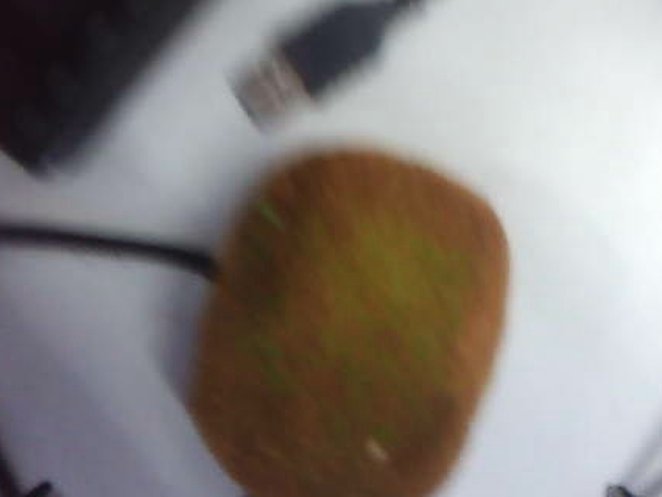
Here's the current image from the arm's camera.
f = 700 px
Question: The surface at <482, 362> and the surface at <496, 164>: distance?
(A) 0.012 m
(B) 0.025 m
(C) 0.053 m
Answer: C

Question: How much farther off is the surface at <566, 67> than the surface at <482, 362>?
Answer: 0.027 m

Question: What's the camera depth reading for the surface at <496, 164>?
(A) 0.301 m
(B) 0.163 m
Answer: B

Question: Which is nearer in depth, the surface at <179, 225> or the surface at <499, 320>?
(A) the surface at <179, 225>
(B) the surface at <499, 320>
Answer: B

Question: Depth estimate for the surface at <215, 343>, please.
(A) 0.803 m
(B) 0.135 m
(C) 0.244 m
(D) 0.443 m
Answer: B

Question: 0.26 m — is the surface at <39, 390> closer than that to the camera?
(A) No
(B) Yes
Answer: B

